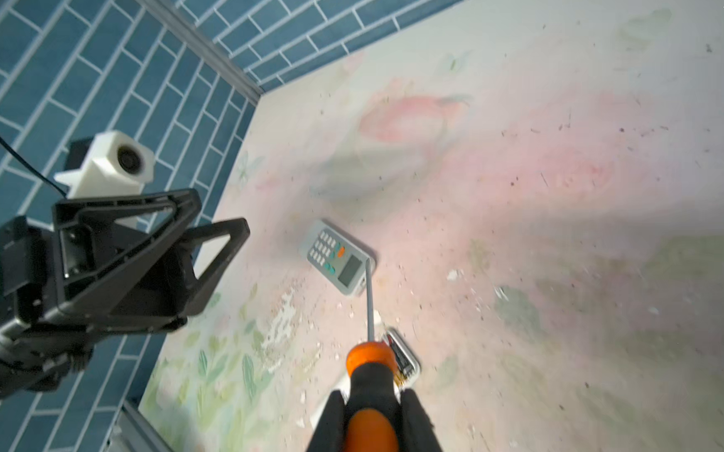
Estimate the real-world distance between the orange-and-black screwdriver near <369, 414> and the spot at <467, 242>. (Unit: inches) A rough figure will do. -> Best guess: 10 in.
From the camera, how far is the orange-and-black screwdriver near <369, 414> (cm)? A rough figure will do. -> Around 7 cm.
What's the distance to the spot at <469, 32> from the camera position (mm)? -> Close to 411 mm.
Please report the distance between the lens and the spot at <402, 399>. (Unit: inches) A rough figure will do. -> Close to 3 in.
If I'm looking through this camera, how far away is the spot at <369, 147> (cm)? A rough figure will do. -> I'd say 44 cm.
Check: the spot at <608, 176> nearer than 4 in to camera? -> Nope.
